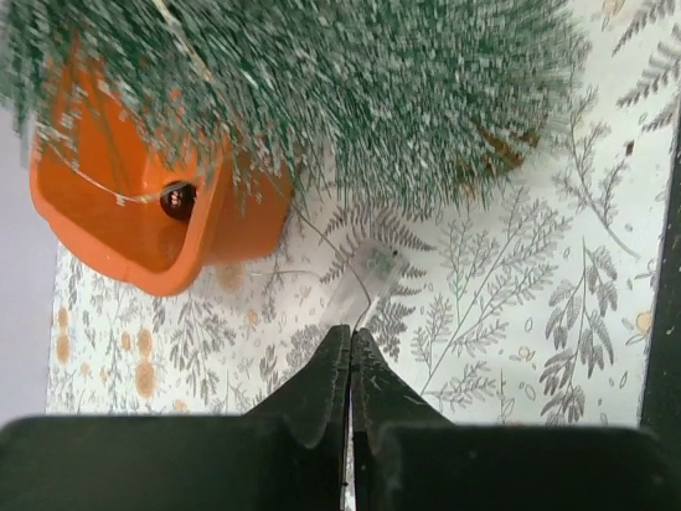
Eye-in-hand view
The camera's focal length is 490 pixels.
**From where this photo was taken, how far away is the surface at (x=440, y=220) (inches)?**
12.6 inches

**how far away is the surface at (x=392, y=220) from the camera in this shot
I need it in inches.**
13.5 inches

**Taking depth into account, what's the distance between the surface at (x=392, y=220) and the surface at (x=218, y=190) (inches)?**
4.7 inches

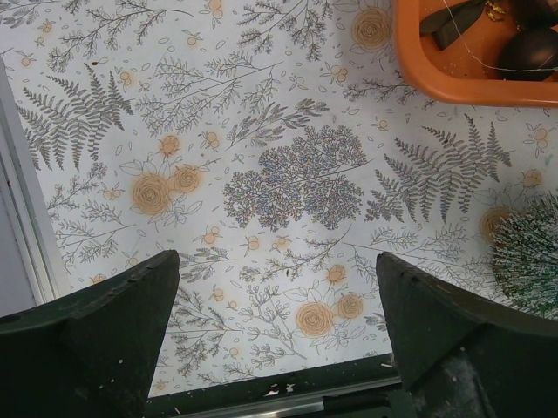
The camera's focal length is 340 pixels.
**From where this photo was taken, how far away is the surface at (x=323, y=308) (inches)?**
14.4 inches

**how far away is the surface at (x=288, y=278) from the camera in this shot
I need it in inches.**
14.3 inches

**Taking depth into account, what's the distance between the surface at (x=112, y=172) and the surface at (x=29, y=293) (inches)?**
7.3 inches

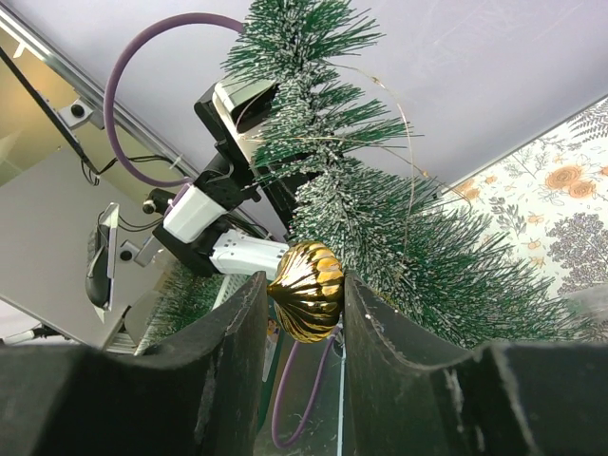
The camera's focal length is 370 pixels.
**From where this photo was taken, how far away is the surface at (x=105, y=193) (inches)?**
97.3 inches

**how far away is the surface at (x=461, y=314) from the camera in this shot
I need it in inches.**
7.9 inches

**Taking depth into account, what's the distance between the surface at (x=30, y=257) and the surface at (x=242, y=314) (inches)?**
93.8 inches

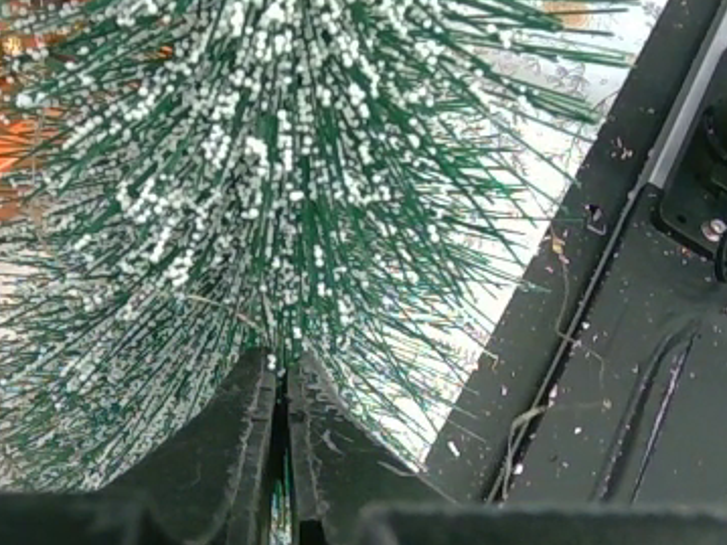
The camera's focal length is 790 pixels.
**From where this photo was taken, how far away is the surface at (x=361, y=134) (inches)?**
5.2 inches

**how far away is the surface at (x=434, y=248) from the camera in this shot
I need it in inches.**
6.0 inches

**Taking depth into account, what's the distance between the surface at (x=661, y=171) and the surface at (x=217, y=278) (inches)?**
17.8 inches

